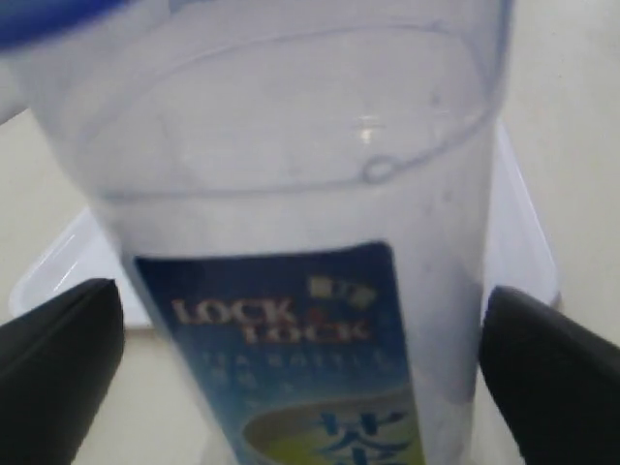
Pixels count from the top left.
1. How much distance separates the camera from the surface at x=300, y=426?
3.4 in
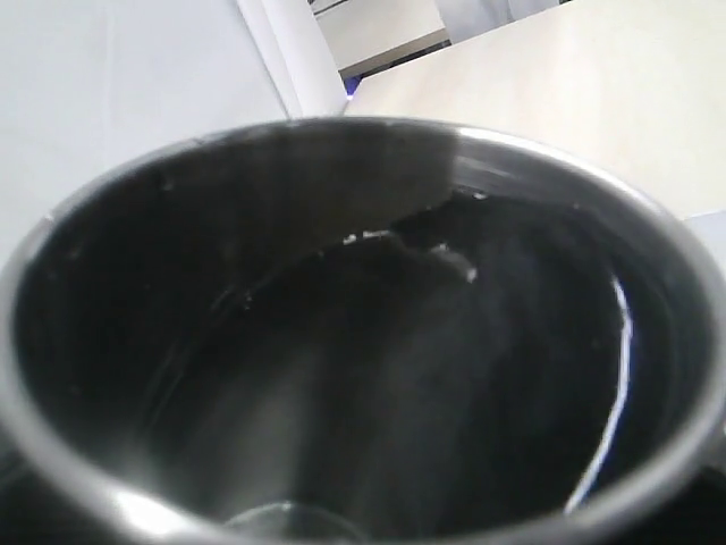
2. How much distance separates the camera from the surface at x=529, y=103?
23.9 in
